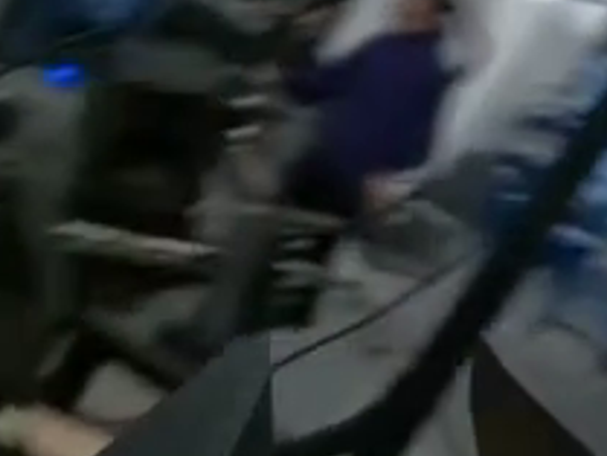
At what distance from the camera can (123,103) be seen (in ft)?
1.62

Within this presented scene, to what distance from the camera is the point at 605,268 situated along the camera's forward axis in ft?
17.59

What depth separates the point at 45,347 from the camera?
35.21 inches

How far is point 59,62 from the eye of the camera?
1247 mm

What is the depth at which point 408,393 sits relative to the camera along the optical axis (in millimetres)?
886

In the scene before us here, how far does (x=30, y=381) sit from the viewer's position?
2.951 feet

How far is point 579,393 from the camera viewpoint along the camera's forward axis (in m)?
0.09
